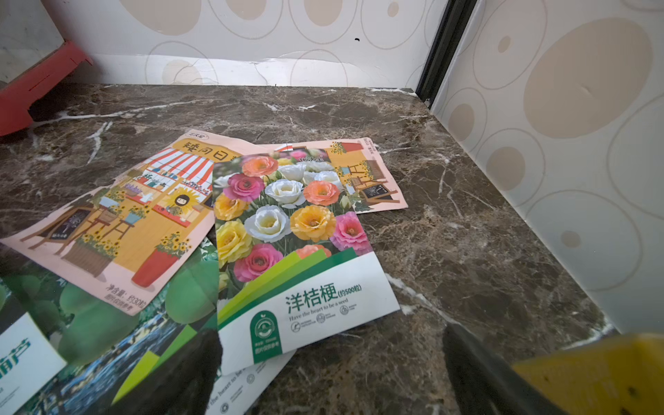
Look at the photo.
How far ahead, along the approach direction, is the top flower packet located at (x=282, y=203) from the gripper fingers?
approx. 12.4 cm

